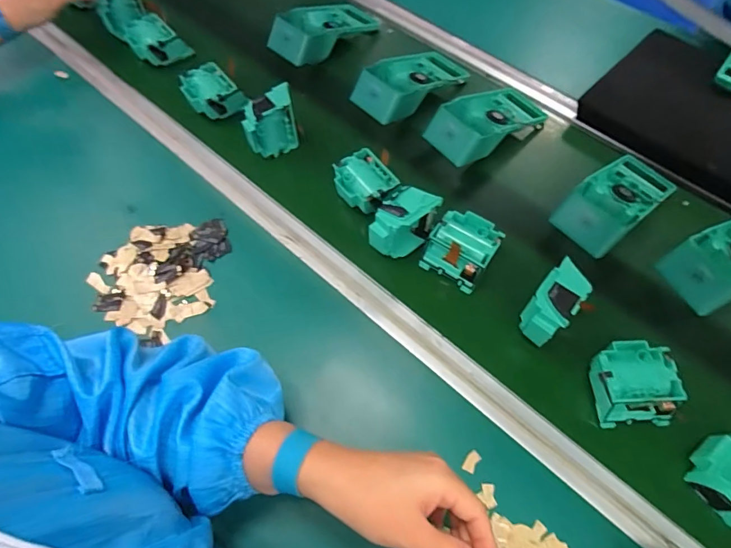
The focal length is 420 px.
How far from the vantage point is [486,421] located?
419mm

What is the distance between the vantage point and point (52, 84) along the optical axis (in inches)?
27.26

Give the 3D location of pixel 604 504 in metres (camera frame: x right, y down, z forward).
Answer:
(0.227, 0.219, 0.379)

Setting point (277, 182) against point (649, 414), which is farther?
point (277, 182)

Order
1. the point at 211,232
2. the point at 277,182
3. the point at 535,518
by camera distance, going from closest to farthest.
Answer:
1. the point at 535,518
2. the point at 211,232
3. the point at 277,182

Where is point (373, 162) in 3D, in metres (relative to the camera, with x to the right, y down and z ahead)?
(0.011, -0.143, 0.557)

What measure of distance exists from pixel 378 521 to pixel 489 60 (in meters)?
0.71

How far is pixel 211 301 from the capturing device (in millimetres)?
496

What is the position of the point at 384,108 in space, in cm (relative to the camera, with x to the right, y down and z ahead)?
(2.8, -23.1, 60.5)

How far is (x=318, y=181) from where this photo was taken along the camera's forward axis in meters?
0.66

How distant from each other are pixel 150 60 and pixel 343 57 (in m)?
0.31

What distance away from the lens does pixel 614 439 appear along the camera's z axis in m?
0.42

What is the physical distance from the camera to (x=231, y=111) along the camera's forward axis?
0.63m

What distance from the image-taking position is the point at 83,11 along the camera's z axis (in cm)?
77.8

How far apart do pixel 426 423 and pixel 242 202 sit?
0.36 m

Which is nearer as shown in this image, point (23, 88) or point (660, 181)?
point (660, 181)

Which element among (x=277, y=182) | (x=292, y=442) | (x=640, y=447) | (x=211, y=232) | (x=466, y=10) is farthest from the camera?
(x=466, y=10)

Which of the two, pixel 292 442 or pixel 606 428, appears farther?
pixel 606 428

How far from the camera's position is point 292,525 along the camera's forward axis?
0.38m

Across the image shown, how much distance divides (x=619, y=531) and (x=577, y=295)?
22.3 centimetres

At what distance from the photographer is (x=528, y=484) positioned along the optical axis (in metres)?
0.39

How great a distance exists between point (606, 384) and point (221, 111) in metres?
0.60

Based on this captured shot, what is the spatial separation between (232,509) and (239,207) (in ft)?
1.15
